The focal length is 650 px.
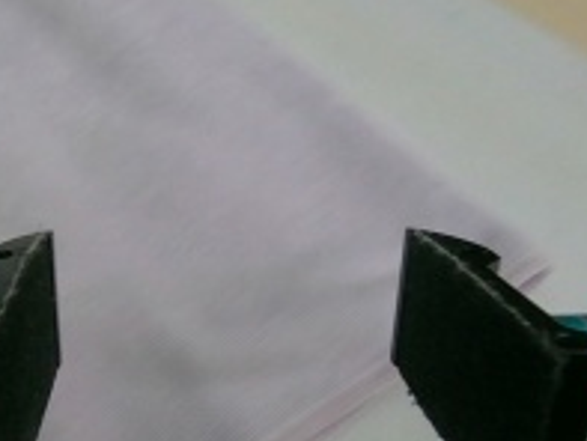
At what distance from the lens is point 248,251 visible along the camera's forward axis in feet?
0.699

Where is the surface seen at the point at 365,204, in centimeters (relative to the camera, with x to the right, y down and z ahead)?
(2.3, -0.5, 23.2)

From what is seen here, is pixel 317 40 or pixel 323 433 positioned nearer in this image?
pixel 323 433

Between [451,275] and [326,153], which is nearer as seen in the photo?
[451,275]

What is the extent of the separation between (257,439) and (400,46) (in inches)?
6.83

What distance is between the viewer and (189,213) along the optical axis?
21.7 cm

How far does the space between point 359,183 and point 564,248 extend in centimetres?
6.9

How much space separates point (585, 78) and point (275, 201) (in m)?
0.140

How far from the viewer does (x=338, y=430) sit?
18.6 cm

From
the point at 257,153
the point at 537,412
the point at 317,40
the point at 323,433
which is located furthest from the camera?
the point at 317,40

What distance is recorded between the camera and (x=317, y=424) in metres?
0.186

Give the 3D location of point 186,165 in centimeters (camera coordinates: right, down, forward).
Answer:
(-3.8, -2.0, 22.8)

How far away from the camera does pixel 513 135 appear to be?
0.262 m

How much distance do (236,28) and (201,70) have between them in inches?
1.15

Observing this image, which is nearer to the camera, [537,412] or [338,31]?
[537,412]

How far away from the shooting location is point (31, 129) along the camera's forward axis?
22.7 centimetres

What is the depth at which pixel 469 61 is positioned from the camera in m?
0.282

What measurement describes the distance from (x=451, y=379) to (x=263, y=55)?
0.642 feet

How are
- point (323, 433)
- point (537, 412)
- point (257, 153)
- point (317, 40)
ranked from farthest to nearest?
point (317, 40) → point (257, 153) → point (323, 433) → point (537, 412)

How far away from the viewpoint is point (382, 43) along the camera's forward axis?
280 millimetres

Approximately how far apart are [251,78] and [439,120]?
0.236 feet

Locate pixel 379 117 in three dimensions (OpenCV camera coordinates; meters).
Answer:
(0.031, -0.038, 0.256)

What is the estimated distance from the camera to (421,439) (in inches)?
7.45
